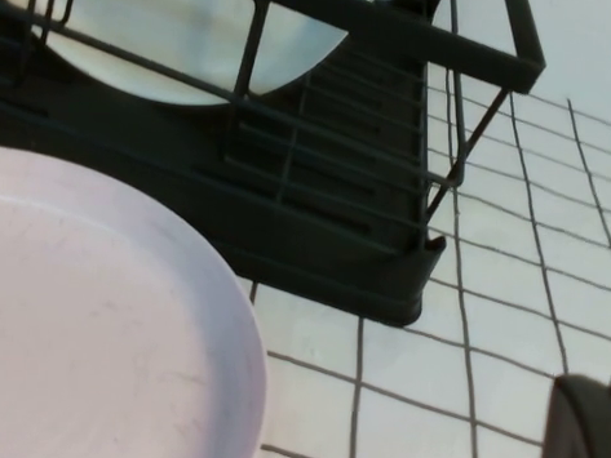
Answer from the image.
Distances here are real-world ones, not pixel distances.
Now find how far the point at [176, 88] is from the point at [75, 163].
67mm

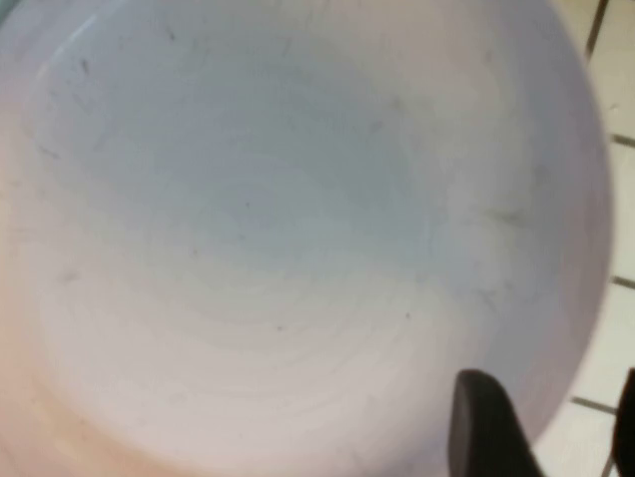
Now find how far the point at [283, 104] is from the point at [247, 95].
13mm

